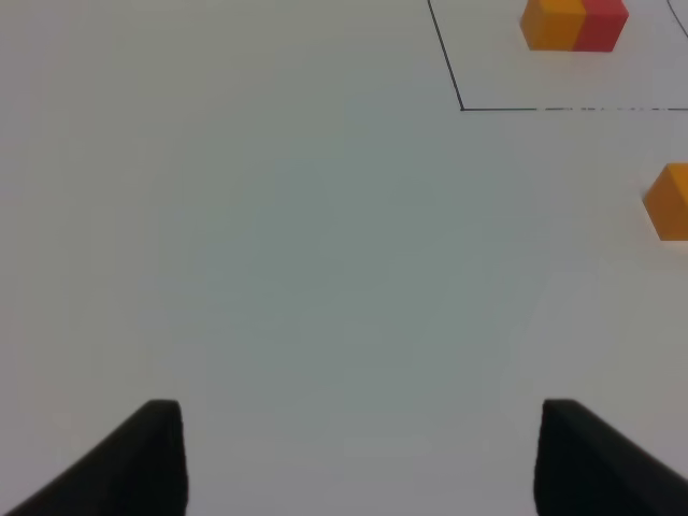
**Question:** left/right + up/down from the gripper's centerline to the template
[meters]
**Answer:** The offset is 0.114 m right and 0.011 m up.

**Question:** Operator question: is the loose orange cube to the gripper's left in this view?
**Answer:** No

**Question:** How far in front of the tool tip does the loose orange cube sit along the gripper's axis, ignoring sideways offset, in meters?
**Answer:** 0.258 m ahead.

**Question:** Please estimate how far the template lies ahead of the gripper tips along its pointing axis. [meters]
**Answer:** 0.380 m more.

